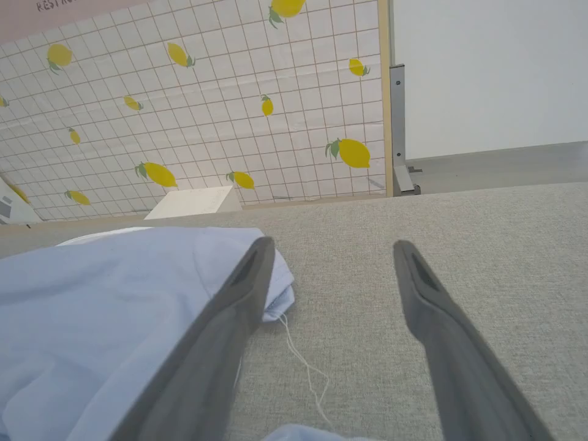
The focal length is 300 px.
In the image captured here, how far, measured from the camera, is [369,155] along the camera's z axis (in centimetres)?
79.3

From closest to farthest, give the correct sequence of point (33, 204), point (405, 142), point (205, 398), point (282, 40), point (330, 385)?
point (205, 398) → point (330, 385) → point (282, 40) → point (405, 142) → point (33, 204)

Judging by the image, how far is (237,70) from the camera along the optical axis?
0.73 m

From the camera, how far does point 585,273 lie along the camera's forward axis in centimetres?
19.4

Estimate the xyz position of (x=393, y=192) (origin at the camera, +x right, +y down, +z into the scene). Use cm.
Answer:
(29.3, -8.3, 85.9)

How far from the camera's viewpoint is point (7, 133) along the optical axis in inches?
37.61

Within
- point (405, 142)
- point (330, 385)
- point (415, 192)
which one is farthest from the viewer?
point (405, 142)

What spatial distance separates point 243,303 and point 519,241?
9.95 inches

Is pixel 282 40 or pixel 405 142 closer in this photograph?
pixel 282 40

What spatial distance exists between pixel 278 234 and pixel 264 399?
0.17m

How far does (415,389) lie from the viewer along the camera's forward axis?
16.0 centimetres

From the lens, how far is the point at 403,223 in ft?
0.94

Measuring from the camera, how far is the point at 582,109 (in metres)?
0.78

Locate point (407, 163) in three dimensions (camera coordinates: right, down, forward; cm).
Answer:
(38.4, -19.2, 98.7)

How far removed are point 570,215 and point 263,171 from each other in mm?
735

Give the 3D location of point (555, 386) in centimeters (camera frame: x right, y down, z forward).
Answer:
(14.0, 8.9, 14.4)

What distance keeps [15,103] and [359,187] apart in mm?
1005

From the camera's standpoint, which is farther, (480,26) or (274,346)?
(480,26)

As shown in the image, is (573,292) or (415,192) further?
(415,192)

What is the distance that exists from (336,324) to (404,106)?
2.745 ft

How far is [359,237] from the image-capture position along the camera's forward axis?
28.2cm

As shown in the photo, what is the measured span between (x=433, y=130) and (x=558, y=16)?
0.40 metres

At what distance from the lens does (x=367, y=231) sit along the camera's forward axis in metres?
0.29
